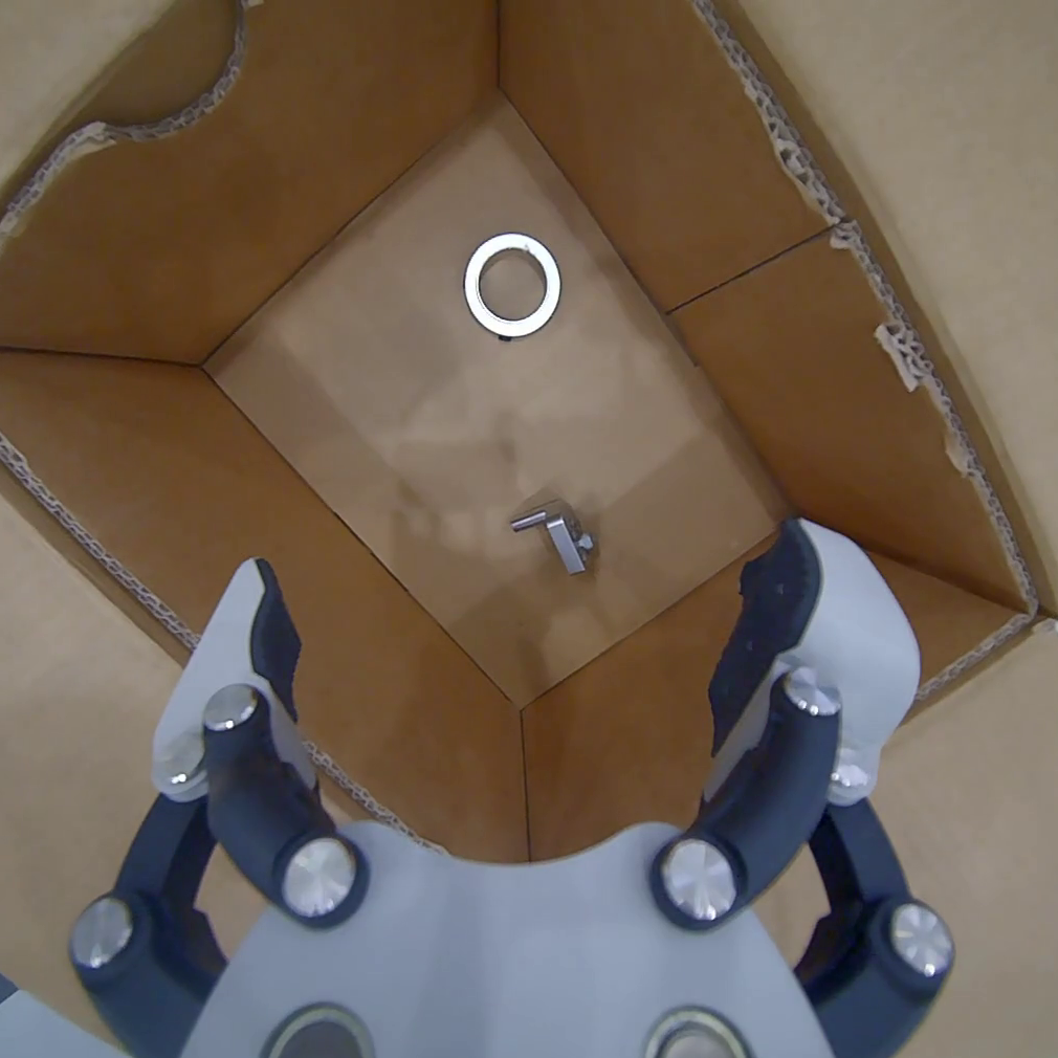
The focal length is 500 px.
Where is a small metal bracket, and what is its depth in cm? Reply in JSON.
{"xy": [572, 543], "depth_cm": 28.2}
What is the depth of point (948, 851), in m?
0.159
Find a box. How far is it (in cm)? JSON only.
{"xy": [208, 339], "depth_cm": 25.5}
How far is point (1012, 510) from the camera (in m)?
0.145
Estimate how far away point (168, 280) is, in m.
0.194
